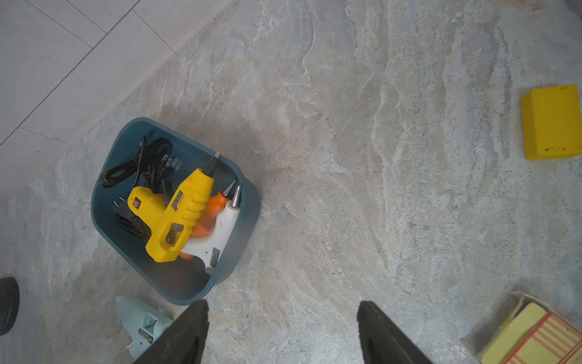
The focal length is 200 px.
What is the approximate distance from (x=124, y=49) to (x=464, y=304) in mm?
605

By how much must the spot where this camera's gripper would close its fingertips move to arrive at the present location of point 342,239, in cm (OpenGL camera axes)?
(7.1, -0.1, -14.6)

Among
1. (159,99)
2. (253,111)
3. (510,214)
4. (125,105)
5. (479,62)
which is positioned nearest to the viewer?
(510,214)

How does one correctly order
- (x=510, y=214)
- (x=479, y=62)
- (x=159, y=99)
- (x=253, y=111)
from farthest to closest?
(x=159, y=99) > (x=253, y=111) > (x=479, y=62) > (x=510, y=214)

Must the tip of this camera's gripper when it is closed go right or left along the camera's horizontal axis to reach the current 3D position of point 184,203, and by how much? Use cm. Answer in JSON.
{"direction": "left", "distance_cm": 10.7}

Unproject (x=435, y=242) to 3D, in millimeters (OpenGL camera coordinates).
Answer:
(159, -48, -210)

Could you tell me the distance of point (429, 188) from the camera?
0.716 ft

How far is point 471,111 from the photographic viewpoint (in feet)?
0.705

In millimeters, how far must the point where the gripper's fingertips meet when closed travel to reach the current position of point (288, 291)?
172

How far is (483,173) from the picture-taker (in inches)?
8.05

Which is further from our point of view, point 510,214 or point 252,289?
point 252,289

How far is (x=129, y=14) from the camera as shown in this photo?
13.28 inches

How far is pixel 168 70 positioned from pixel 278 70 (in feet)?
0.776

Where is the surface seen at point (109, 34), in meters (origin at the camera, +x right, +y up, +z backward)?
(-0.295, 0.254, -0.349)

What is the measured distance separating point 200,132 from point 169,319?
0.275m

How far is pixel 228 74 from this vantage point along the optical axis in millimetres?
339

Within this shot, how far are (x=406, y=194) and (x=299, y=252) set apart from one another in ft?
0.452

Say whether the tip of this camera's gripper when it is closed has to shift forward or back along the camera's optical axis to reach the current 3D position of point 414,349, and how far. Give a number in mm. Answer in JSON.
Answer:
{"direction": "back", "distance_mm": 30}

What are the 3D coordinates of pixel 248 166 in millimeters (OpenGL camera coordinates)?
(-49, 36, -299)

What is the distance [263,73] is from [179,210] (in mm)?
226

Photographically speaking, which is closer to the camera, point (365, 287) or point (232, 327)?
point (365, 287)

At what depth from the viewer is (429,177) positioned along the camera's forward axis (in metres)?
0.220

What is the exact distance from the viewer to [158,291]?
239 mm

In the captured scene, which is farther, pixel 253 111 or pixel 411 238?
pixel 253 111

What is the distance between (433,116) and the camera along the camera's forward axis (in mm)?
226

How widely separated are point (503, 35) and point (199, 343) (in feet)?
1.198

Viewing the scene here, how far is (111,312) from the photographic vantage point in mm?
357
